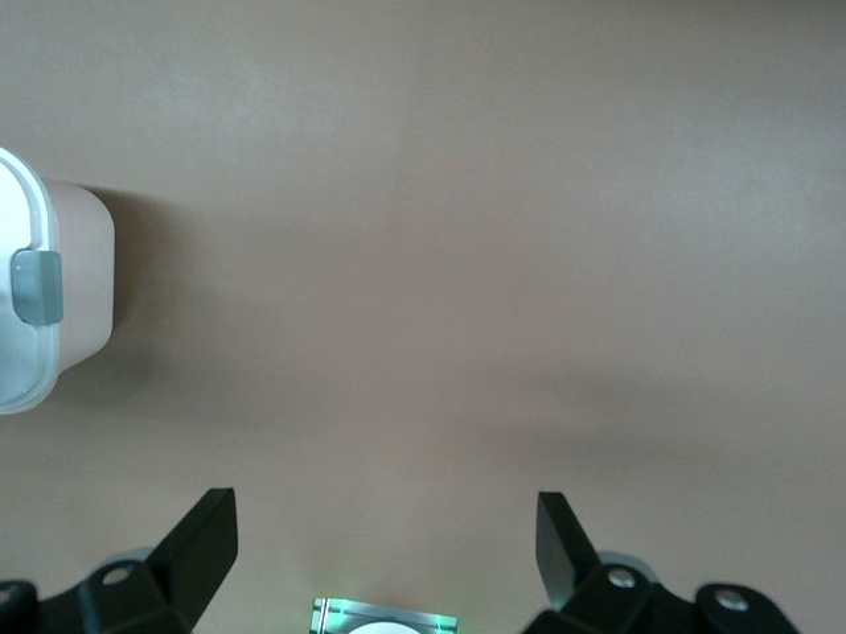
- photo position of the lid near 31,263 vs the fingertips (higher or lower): higher
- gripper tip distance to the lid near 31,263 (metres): 0.43
